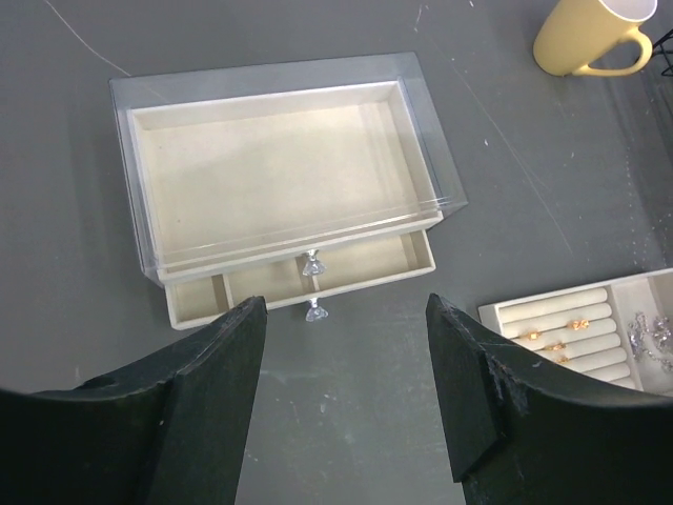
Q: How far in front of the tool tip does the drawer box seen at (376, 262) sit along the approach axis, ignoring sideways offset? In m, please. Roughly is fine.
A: 0.16 m
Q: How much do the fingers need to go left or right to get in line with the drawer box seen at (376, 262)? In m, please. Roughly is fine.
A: right 0.03 m
